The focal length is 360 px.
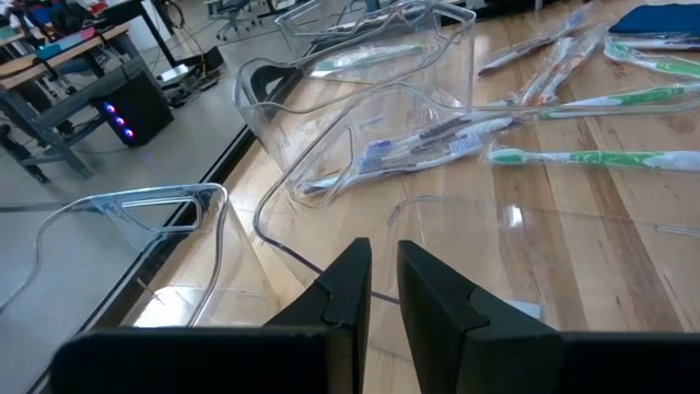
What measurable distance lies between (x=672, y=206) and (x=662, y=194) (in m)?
0.013

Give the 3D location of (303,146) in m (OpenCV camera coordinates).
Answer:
(-0.064, -0.071, 0.467)

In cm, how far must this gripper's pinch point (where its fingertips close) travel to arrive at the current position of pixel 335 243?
20.5

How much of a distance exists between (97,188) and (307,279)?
3283 millimetres

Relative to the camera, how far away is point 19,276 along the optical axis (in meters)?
2.189

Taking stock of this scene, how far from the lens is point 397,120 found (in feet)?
1.466

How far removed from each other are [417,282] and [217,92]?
14.172 ft

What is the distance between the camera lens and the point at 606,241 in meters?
0.241

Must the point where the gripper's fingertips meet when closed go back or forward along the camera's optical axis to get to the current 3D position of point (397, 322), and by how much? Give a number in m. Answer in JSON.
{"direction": "forward", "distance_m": 0.129}

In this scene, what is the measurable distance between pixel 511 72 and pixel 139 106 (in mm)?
3659

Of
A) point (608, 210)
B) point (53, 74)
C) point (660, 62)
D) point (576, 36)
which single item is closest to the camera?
point (608, 210)

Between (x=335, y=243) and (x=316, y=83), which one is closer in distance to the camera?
(x=335, y=243)

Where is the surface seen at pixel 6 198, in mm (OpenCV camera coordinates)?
(-3134, -12, 3168)

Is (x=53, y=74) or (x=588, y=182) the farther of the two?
(x=53, y=74)

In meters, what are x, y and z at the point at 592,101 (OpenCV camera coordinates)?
(0.242, -0.099, 0.353)

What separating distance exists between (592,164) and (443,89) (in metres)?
0.186

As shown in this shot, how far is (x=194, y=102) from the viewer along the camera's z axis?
3.925m

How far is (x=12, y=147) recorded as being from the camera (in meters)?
3.061

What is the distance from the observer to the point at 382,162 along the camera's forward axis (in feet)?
1.192

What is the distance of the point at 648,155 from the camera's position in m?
0.282

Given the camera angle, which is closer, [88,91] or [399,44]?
[399,44]

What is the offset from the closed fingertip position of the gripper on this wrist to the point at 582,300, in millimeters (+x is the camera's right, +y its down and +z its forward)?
(131, 43, 105)

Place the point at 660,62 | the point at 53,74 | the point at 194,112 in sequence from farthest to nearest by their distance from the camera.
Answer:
the point at 194,112 > the point at 53,74 > the point at 660,62

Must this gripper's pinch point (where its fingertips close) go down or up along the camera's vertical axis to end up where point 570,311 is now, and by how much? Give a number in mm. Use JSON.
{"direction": "down", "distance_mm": 48}

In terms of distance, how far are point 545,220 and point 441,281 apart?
231 millimetres

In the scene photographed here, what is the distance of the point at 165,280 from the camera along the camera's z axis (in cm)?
33.5

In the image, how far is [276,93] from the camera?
0.619 metres
